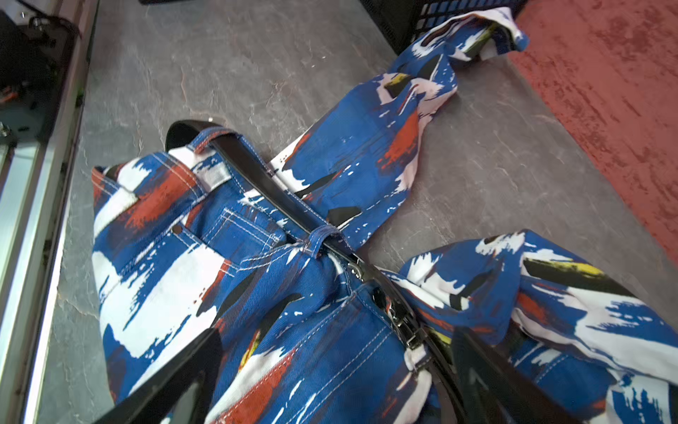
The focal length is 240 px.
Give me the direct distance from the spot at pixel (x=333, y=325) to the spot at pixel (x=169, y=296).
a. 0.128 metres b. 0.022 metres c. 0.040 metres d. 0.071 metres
a.
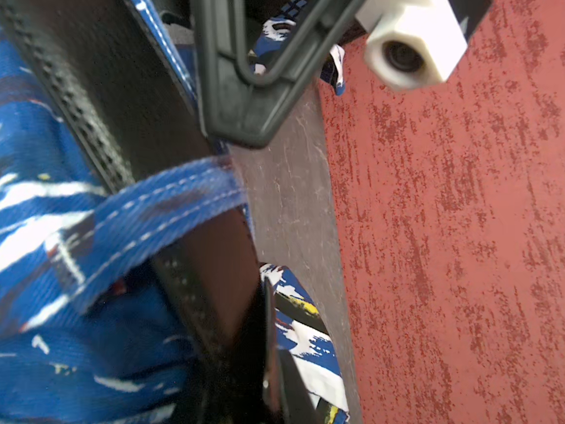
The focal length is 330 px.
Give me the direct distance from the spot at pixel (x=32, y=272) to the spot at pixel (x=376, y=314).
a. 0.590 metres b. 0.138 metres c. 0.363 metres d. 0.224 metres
a.
